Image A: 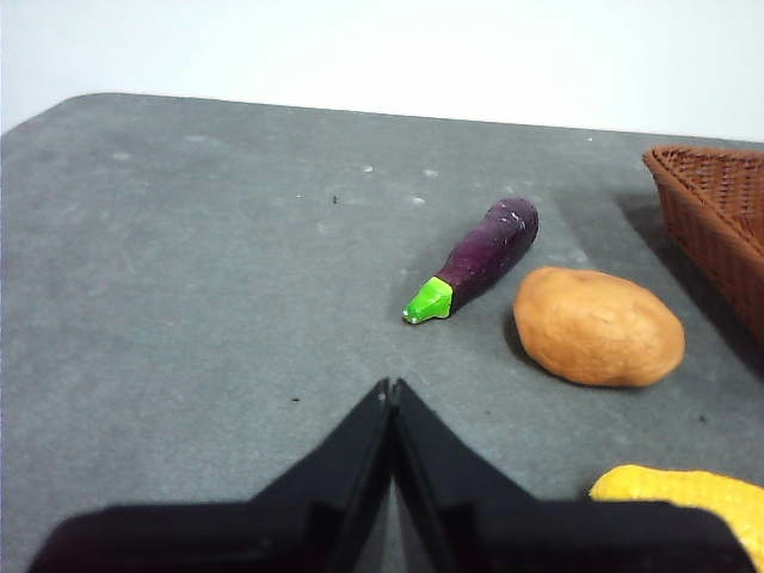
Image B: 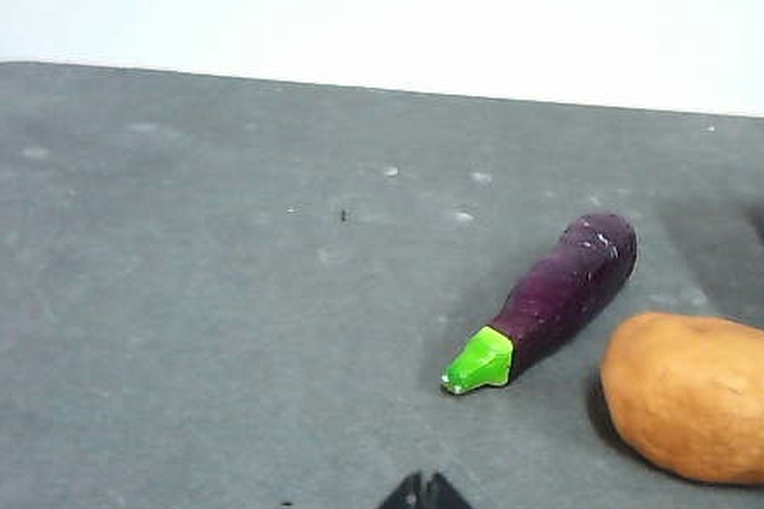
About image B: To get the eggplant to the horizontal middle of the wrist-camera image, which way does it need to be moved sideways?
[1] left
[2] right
1
